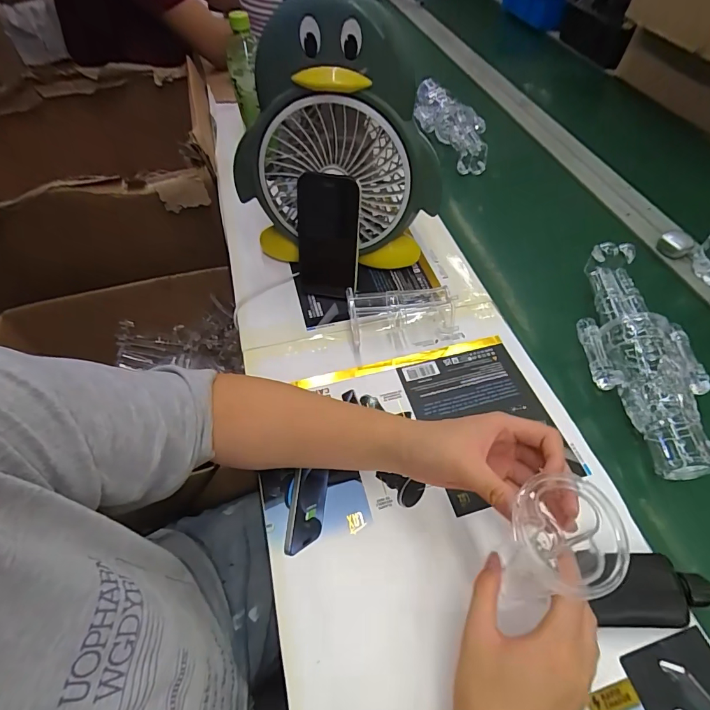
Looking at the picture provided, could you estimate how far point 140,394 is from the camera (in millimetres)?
325

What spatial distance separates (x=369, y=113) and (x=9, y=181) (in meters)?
0.913

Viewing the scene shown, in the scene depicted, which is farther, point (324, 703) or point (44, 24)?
point (44, 24)

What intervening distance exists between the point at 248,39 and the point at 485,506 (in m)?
0.778

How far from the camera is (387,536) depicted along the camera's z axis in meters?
0.377

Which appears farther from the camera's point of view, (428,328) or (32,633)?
(428,328)

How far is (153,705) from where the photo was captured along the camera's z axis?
24.8 cm

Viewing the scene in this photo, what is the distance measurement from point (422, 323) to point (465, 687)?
35.6cm

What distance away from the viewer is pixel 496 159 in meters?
0.766

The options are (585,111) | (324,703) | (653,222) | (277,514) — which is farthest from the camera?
(585,111)

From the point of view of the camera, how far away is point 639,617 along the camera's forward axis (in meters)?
0.321

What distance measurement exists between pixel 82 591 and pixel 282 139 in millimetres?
472

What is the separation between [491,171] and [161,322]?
0.696 metres

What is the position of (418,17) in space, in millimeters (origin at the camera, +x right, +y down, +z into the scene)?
(216, -1127, 1417)

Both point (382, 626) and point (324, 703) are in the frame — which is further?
point (382, 626)

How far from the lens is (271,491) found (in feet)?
1.327

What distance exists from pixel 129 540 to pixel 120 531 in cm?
1.3

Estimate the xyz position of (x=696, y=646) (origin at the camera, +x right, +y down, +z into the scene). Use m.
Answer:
(0.280, 0.239, 0.315)

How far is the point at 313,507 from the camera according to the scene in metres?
0.395

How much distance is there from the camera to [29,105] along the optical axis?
967mm

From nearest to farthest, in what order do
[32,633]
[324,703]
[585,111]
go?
[32,633]
[324,703]
[585,111]

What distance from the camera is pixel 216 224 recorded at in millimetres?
782

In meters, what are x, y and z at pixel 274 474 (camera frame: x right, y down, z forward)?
(-0.080, 0.120, 0.412)
